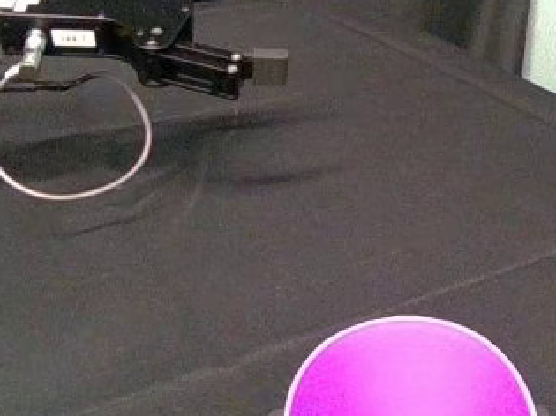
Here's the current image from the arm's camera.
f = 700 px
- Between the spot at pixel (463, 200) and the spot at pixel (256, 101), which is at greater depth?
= spot at pixel (256, 101)
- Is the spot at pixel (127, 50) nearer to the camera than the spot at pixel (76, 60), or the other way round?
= spot at pixel (127, 50)
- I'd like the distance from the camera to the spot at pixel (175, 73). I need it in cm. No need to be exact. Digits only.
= 36
